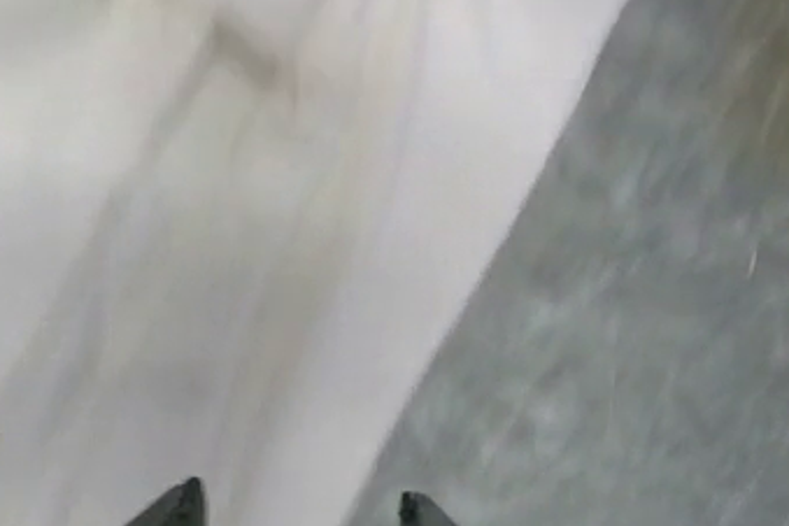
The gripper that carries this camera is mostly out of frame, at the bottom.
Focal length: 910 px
the white cloth at pixel 47,180 along-axis offset from fingertips	105 mm.
side shift to align with the white cloth at pixel 47,180	Left 68 mm.
